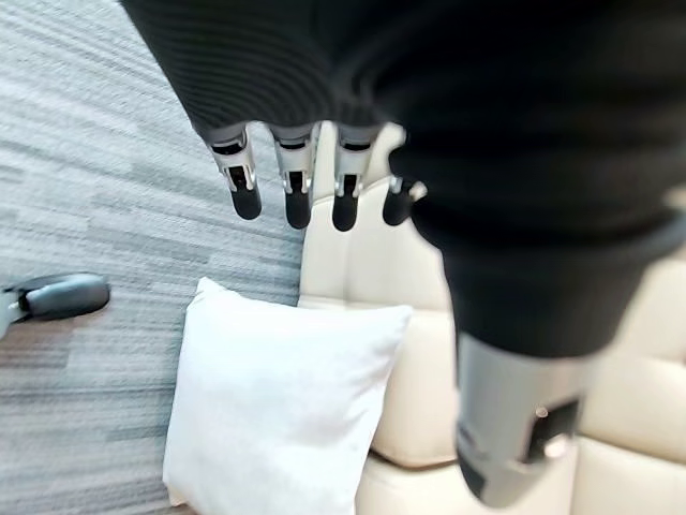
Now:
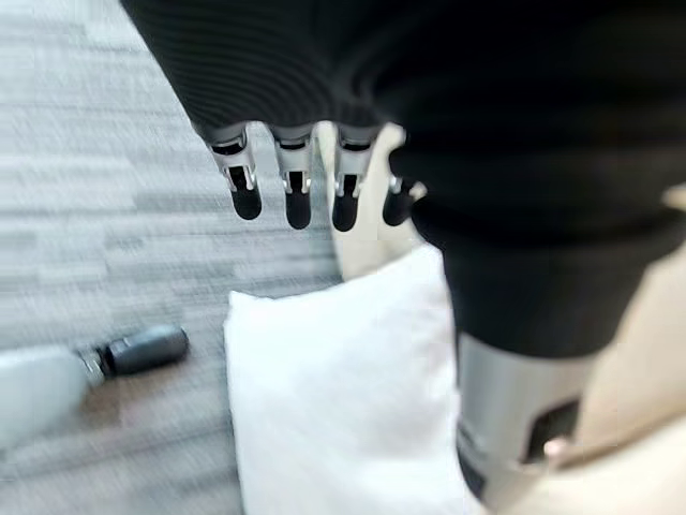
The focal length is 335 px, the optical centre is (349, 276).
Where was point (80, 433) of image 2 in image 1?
[26, 374]
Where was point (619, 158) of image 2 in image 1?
on the gripper
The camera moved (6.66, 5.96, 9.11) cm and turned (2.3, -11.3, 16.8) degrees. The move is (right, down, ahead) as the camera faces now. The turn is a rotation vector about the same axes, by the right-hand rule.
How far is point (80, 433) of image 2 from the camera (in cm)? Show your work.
In image 1: (26, 374)
Lens distortion: small
Without the rotation = (26, 374) rotated by (-2.3, 11.3, -16.8) degrees = (166, 444)
Shift in x = 166 − 80 = 86 px
Pixels from centre = 166 − 349 = -183 px
Depth = (focal length × move right − pixels from centre × move ahead) / shift = (335 × 6.66 − (-183) × 9.11) / 86 = (2231.1 − (-1667.13)) / 86 = 3898.23 / 86 = 45.3 cm
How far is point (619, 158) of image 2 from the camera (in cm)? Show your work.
In image 1: it moves with the camera, so can't triangulate
Depth ≈ 4.5 cm
